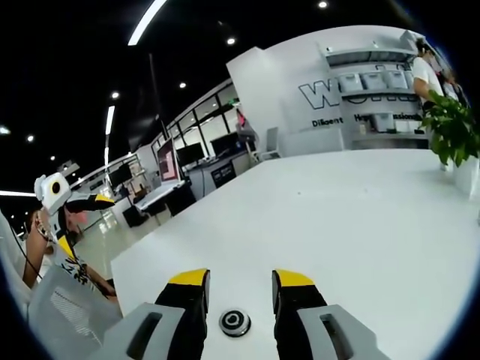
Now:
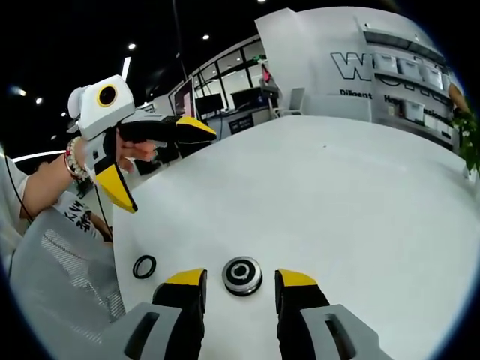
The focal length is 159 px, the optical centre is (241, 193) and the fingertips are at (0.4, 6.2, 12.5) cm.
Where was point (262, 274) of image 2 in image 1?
[250, 319]
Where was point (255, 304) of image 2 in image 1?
[247, 341]
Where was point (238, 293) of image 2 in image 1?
[233, 335]
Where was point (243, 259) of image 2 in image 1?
[234, 310]
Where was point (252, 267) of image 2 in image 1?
[241, 316]
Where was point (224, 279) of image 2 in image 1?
[220, 325]
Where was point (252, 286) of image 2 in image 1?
[244, 328]
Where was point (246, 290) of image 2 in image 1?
[239, 332]
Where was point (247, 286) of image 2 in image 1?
[240, 329]
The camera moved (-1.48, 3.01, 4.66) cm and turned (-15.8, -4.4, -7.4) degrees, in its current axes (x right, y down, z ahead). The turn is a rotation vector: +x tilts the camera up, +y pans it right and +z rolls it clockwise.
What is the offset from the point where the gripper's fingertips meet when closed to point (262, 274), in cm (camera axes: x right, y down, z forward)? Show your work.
Same point in image 1: (250, 319)
Lens distortion: too large to triangulate
Estimated depth ≈ 15.3 cm
Right of the camera ≈ 2.2 cm
Down from the camera ≈ 8.7 cm
From the fingertips = (right, down, depth) − fingertips = (2.2, 8.7, 15.3) − (0.4, 6.2, 12.5) = (1.8, 2.5, 2.8) cm
Between the fingers? no
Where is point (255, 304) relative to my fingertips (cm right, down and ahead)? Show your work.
Same point in image 1: (247, 341)
Lens distortion: too large to triangulate
Estimated depth ≈ 13.2 cm
Right of the camera ≈ 1.4 cm
Down from the camera ≈ 11.2 cm
From the fingertips = (right, down, depth) − fingertips = (1.4, 11.2, 13.2) − (0.4, 6.2, 12.5) = (1.0, 5.0, 0.7) cm
Between the fingers? no
